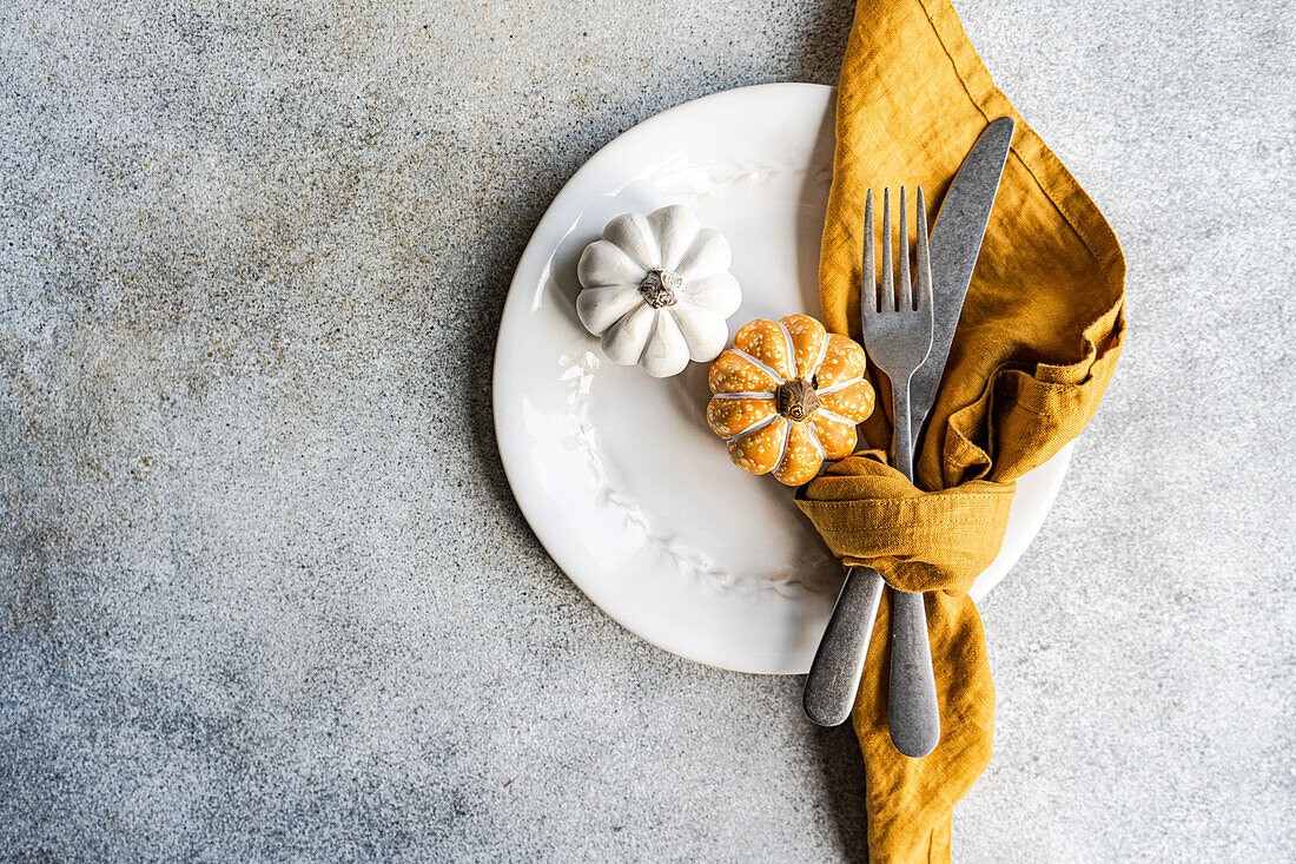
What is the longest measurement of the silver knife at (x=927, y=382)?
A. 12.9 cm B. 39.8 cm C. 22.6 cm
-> C. 22.6 cm
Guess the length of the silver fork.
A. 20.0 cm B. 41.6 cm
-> A. 20.0 cm
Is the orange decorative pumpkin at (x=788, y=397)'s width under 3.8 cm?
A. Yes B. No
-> B. No
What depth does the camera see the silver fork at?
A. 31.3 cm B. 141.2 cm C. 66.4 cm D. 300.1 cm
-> A. 31.3 cm
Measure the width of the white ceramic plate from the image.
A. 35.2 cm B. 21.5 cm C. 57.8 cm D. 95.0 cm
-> B. 21.5 cm
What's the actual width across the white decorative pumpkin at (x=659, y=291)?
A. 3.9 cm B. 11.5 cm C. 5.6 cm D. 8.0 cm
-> C. 5.6 cm
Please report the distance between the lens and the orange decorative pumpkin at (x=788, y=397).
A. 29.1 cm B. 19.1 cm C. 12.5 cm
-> A. 29.1 cm
